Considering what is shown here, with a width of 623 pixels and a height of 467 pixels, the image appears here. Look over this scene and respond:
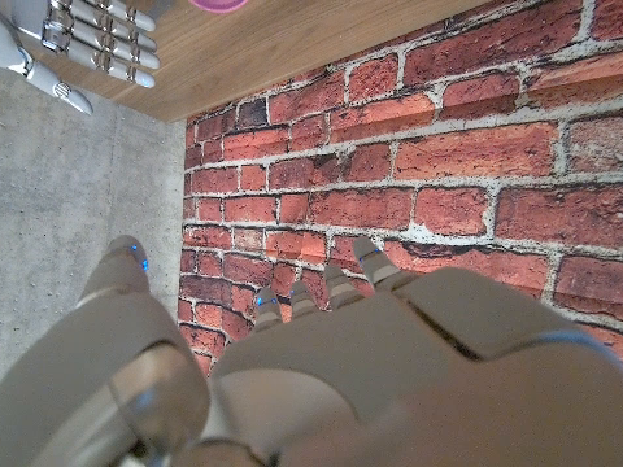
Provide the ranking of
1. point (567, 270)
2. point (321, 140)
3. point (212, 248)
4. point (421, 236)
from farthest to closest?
point (212, 248) > point (321, 140) > point (421, 236) > point (567, 270)

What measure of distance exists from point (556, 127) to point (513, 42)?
0.386 feet

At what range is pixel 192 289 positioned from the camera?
0.807 meters

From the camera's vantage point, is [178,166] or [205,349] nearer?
[205,349]

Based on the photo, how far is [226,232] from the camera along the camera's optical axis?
2.421ft

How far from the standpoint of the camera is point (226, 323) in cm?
73.5

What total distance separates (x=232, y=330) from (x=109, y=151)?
1.850 ft

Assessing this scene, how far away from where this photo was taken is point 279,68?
0.579 metres

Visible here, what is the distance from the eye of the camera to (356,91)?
542 millimetres

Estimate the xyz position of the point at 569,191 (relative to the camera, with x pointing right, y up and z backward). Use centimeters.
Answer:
(28.3, 4.3, -37.8)

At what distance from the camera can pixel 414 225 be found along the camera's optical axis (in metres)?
0.467

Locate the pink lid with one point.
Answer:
(222, 5)

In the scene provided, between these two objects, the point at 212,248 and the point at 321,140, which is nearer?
the point at 321,140

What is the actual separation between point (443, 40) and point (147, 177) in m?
0.775

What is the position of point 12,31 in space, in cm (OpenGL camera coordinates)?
(-32.3, 20.2, -26.9)

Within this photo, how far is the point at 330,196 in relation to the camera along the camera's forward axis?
555 millimetres

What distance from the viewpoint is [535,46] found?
1.339 ft

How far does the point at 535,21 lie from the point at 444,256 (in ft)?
0.927
